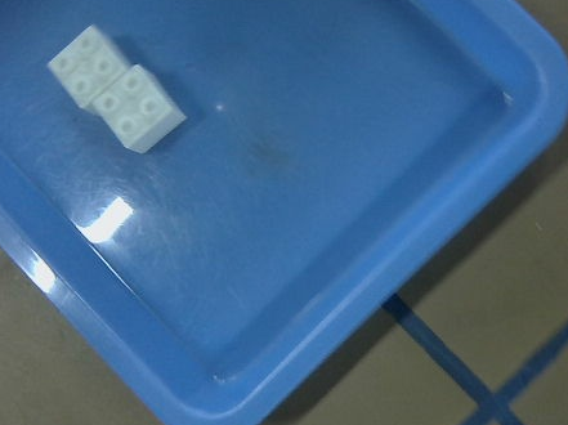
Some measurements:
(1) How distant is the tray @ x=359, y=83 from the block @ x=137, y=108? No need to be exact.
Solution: roughly 12 centimeters
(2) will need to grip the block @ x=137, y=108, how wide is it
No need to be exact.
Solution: roughly 3 centimeters
